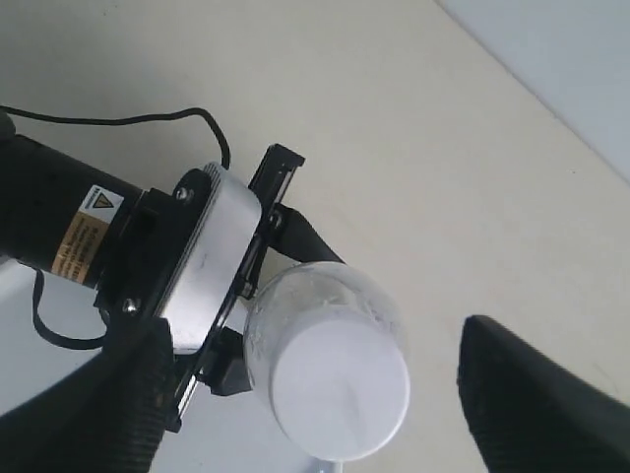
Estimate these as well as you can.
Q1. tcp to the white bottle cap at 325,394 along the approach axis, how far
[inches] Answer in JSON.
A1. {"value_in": 0.4}

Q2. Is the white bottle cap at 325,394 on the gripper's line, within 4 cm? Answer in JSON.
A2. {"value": true}

